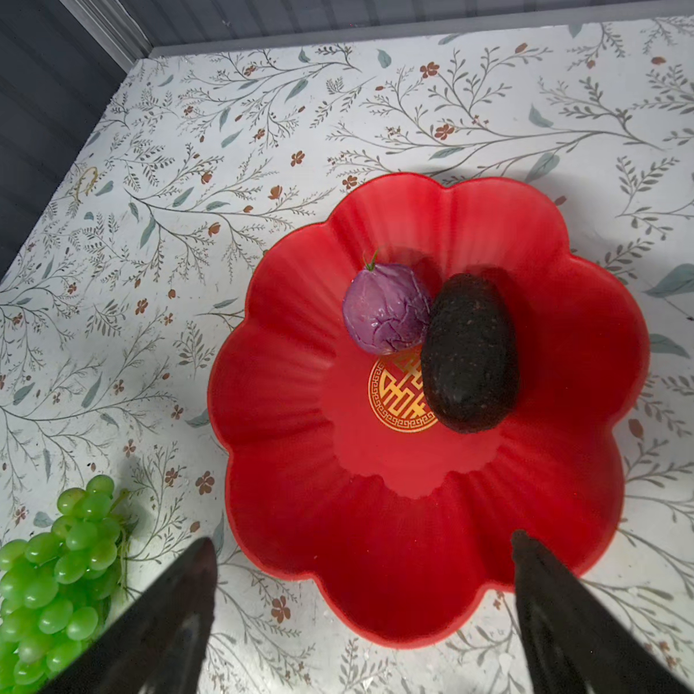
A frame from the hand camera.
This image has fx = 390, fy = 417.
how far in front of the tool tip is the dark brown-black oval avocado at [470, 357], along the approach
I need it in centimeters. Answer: Roughly 11.7 cm.
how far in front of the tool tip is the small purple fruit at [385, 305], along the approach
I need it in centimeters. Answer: Roughly 15.8 cm.
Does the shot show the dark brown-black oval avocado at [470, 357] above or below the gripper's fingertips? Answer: Above.
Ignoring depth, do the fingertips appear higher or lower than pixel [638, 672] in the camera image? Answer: Higher.
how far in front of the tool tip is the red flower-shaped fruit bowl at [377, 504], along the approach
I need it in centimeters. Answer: Roughly 11.3 cm.
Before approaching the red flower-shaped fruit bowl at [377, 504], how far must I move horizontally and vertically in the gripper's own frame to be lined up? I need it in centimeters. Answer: Right 0.8 cm / down 11.0 cm.
